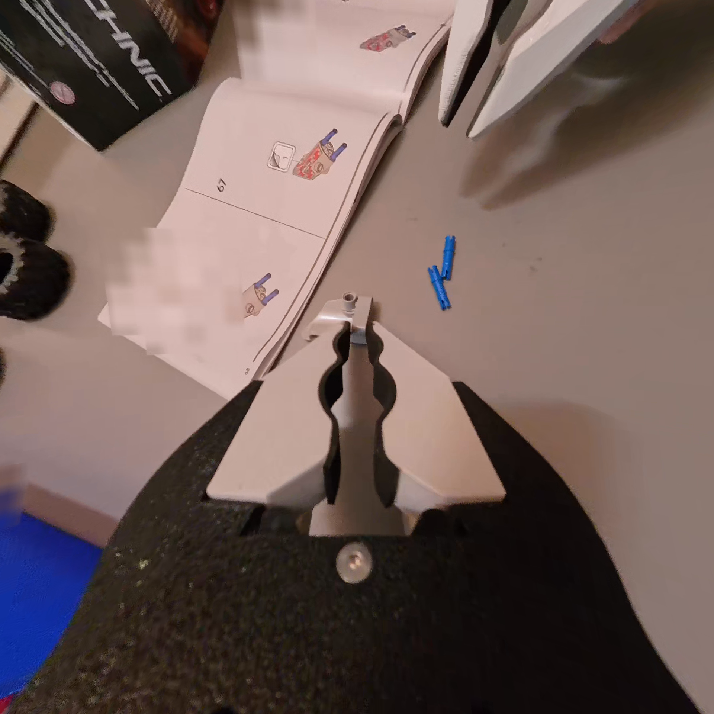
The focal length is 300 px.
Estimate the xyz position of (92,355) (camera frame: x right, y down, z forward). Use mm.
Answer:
(-170, -1, 192)

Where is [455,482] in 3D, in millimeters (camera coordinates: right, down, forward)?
(22, 28, 67)

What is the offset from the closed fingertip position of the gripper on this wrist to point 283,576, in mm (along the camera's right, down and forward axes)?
(-12, 50, -104)

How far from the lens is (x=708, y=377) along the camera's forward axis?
12.8 cm

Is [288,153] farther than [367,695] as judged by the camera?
Yes

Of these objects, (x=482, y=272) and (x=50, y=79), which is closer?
(x=482, y=272)

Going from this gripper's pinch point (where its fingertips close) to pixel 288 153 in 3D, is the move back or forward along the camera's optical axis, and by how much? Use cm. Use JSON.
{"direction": "forward", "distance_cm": 3.1}

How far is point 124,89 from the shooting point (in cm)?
21.2

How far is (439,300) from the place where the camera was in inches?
6.09

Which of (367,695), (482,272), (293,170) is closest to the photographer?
(367,695)

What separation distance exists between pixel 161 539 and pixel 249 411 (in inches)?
1.37

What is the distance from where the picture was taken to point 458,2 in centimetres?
11.0

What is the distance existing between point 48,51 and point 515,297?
0.31 meters

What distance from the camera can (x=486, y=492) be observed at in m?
0.07

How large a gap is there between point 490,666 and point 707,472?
0.15m

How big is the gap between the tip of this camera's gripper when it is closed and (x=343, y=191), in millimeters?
84

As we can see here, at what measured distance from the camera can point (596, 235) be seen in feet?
0.49

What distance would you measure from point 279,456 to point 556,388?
12.9 centimetres

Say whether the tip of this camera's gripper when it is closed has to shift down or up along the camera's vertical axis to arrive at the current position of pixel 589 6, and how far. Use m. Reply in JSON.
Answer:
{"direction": "up", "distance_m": 0.095}

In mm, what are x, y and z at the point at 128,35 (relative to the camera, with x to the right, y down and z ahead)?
(-147, -207, 193)

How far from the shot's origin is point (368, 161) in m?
0.17

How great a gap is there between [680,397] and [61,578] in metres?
0.28

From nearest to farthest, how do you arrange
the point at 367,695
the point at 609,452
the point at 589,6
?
the point at 367,695 → the point at 589,6 → the point at 609,452

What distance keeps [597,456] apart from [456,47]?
0.568 ft

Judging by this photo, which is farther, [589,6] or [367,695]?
[589,6]

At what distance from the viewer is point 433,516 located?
0.06 meters

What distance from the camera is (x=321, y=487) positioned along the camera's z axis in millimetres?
72
